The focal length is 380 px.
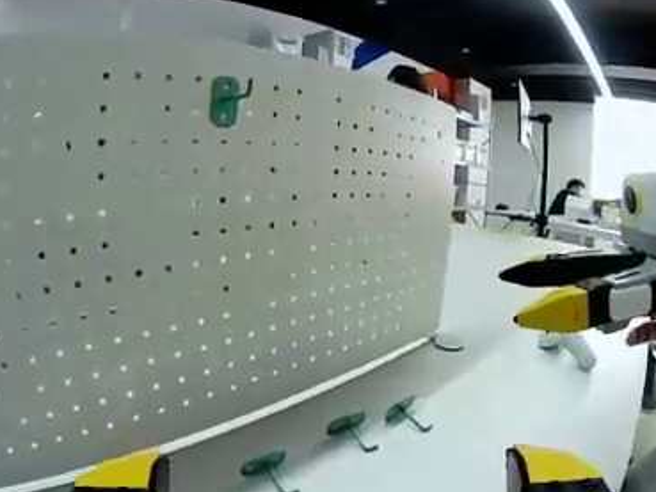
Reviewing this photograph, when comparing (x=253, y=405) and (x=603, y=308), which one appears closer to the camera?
(x=603, y=308)

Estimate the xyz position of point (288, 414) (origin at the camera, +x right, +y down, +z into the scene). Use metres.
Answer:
(-0.044, 0.183, 0.380)

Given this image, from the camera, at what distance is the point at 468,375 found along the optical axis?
467 millimetres

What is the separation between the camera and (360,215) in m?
0.426

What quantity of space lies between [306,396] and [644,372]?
54.4cm

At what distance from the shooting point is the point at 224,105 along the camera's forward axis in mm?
296

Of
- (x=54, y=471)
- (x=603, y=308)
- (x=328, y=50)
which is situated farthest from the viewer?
(x=328, y=50)

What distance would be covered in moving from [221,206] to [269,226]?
5.4 cm

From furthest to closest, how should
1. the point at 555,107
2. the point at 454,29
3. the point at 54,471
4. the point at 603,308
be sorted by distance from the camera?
the point at 555,107
the point at 454,29
the point at 54,471
the point at 603,308

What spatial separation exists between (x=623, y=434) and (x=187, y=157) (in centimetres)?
54.2

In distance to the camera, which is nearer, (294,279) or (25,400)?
(25,400)

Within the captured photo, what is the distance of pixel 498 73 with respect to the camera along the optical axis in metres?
4.527

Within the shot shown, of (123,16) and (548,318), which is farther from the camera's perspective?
(123,16)

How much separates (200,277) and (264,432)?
17.4 centimetres

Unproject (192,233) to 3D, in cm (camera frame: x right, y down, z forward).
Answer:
(-11.3, -1.2, 30.2)

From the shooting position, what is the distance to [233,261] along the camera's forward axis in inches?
12.95

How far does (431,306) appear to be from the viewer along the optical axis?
0.569 m

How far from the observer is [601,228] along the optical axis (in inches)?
114.15

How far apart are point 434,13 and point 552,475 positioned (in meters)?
4.016

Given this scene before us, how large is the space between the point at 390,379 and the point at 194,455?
10.45 inches

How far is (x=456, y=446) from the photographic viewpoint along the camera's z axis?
325 mm

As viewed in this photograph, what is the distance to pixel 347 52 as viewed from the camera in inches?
116.53

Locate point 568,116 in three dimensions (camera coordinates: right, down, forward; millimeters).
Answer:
(3543, -2029, 4555)
